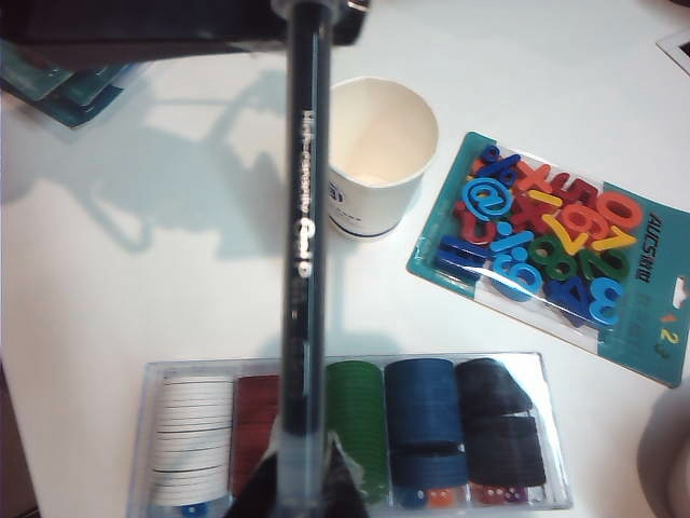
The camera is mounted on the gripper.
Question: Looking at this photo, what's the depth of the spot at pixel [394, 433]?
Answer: 24.9 cm

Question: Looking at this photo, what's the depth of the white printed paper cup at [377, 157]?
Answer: 33.0 cm

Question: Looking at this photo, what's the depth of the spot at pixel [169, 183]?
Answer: 34.4 cm

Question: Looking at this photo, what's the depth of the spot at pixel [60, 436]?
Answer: 27.2 cm

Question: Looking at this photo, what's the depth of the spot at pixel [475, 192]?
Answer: 33.9 cm

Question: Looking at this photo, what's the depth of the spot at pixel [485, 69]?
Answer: 40.3 cm

